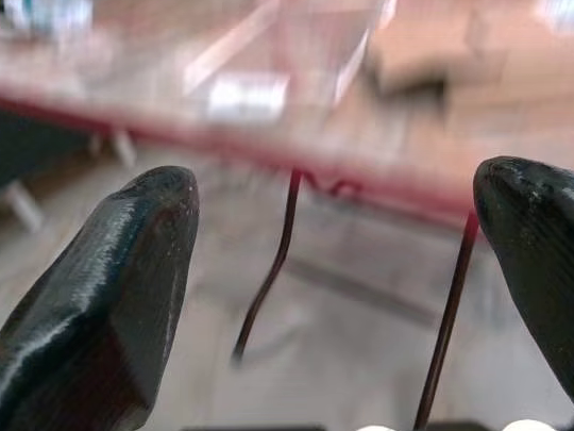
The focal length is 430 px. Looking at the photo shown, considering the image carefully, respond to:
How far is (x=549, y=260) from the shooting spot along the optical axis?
0.07 meters

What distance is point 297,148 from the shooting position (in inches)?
10.31

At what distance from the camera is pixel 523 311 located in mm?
82

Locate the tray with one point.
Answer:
(285,47)

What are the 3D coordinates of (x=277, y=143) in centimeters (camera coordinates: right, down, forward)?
(-0.5, -4.5, 26.9)

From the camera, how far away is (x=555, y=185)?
0.07 meters

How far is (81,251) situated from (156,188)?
0.02 metres

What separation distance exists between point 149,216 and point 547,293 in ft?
0.22

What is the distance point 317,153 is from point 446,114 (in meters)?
0.08

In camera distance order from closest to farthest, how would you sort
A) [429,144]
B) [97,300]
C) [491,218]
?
1. [97,300]
2. [491,218]
3. [429,144]

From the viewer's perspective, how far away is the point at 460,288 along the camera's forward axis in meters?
0.57

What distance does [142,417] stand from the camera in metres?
0.07

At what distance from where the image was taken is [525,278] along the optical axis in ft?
0.26

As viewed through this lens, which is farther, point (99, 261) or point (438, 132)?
point (438, 132)

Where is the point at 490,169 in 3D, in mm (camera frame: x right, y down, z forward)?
(44, -10, 92)

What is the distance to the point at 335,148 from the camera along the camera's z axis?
255 mm

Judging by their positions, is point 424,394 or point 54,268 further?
point 424,394
